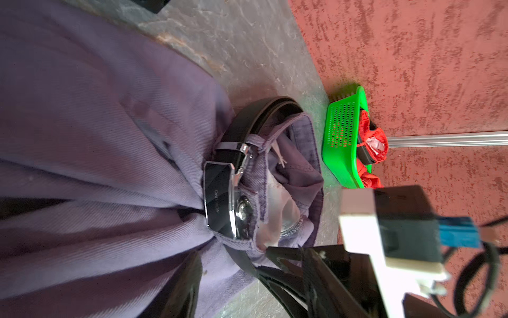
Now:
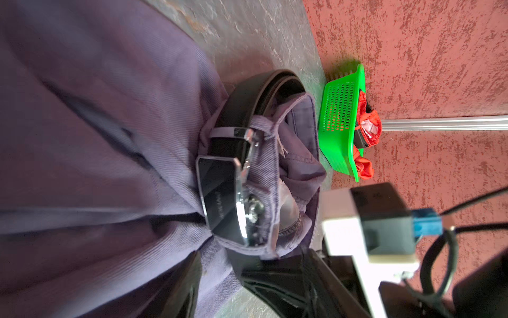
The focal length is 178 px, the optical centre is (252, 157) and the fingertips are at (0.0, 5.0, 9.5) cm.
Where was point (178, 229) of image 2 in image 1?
[197, 219]
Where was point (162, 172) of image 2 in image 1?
[186, 174]
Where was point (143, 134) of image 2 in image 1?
[176, 145]
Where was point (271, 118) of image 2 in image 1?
[265, 136]
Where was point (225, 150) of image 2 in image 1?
[225, 158]
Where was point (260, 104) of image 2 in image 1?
[257, 125]
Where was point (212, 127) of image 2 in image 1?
[219, 142]
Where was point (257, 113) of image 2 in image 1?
[253, 132]
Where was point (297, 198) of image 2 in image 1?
[298, 203]
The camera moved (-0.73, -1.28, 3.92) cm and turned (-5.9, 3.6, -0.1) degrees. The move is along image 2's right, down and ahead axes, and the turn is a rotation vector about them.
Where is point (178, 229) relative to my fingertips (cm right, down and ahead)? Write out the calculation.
Match in image 1: (197, 219)
Lens distortion: small
Corrected for the turn = (197, 219) rotated by (5.9, -3.6, 0.1) degrees = (186, 200)
Disparity in y = 200 - 229 = -29 px
Pixels from centre = 200 - 157 = 43 px
Depth = (focal length * move down - pixels from centre * move ahead) / disparity = (178 * (-1.28) - 43 * 3.92) / (-29) = (-227.84 - 168.56) / (-29) = -396.4 / (-29) = 13.7 cm
Right of the camera ~ -5.7 cm
Down from the camera ~ 5.2 cm
From the fingertips = (right, down, depth) - fingertips = (-5.7, 5.2, 13.7) - (0.0, 5.0, 9.5) = (-5.7, 0.2, 4.2) cm
If I closed now, would that point be between the fingertips? no
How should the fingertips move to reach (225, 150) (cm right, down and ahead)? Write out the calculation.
Match in image 1: (225, 158)
Lens distortion: small, but non-square pixels can throw off triangulation
Depth by eye ~ 12.8 cm
Right of the camera = (x - centre x) * depth / focal length = (225 - 252) * 12.8 / 178 = -1.9 cm
Down from the camera = (y - centre y) * depth / focal length = (150 - 157) * 12.8 / 178 = -0.5 cm
From the fingertips = (right, down, depth) - fingertips = (-1.9, -0.5, 12.8) - (0.0, 5.0, 9.5) = (-1.9, -5.5, 3.3) cm
If I closed now, would that point be between the fingertips? no
